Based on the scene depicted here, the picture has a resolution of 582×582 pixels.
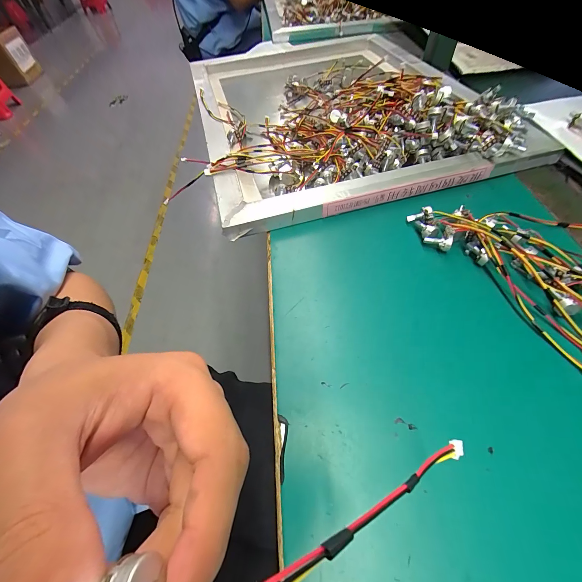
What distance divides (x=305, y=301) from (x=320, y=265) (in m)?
0.046

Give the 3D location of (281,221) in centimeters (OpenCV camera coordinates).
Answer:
(-1.0, -7.5, 29.7)

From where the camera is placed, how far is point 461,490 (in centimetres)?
16.9

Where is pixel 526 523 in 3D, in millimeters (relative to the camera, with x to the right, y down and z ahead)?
(135, 134, 159)

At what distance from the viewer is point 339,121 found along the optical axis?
37.7 centimetres

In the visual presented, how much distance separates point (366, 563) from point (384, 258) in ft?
0.743

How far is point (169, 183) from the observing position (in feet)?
5.795

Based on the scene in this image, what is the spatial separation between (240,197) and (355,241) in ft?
0.447

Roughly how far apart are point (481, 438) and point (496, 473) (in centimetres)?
2.0

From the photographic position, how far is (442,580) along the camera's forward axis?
14.7cm

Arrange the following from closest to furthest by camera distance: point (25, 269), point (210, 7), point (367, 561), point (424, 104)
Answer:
point (367, 561), point (25, 269), point (424, 104), point (210, 7)

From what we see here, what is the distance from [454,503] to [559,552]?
5.4 centimetres

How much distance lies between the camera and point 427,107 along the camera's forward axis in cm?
33.4

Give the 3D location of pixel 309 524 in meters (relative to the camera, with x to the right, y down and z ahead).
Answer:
(0.011, 0.138, 0.163)

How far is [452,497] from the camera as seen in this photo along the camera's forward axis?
0.167m

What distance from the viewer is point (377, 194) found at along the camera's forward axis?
1.000 ft

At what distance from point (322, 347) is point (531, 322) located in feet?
0.553

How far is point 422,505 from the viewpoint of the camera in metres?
0.165

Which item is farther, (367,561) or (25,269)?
(25,269)

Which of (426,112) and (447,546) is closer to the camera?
(447,546)

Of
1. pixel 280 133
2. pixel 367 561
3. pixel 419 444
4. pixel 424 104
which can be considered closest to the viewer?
pixel 367 561

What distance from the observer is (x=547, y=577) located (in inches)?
5.78

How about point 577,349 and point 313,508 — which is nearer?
point 313,508
